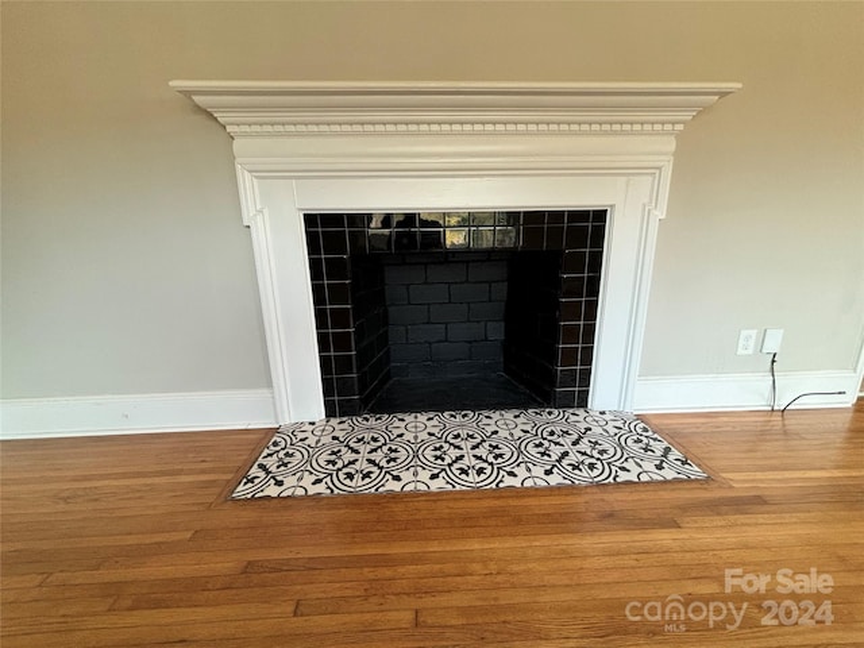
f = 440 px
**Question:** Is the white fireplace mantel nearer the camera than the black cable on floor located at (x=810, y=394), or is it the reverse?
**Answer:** the white fireplace mantel

